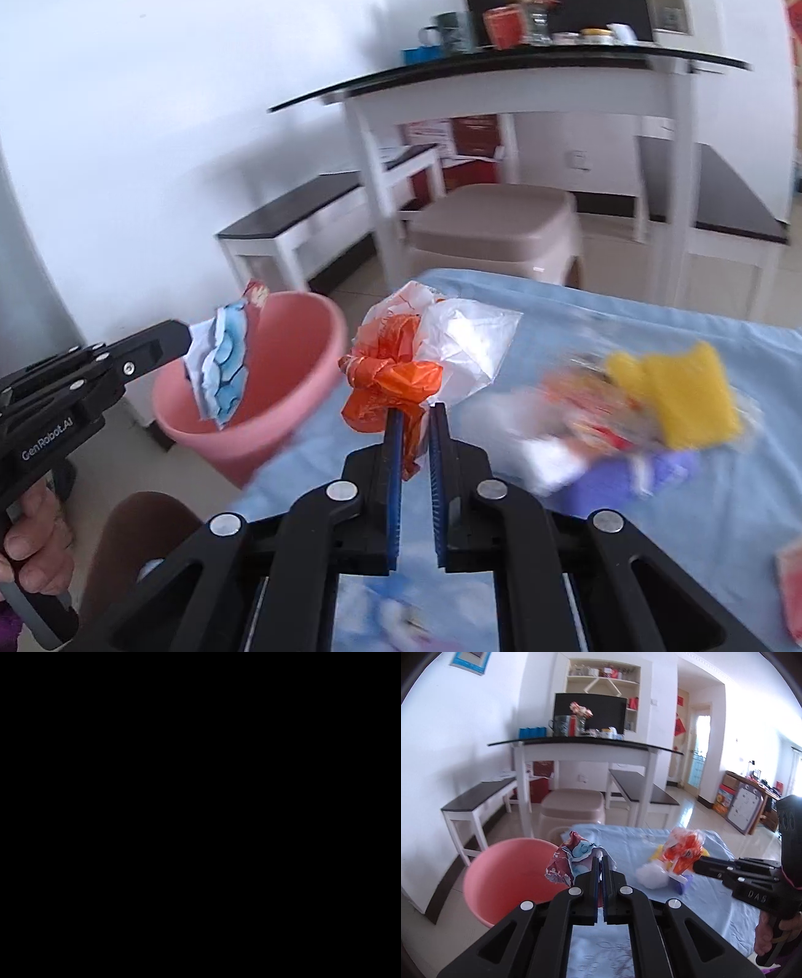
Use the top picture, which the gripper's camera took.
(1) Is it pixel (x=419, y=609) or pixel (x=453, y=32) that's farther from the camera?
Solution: pixel (x=453, y=32)
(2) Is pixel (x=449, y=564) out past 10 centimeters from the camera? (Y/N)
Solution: N
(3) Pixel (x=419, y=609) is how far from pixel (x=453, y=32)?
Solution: approximately 91.1 centimeters
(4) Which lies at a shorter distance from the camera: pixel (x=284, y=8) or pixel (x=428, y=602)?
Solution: pixel (x=428, y=602)
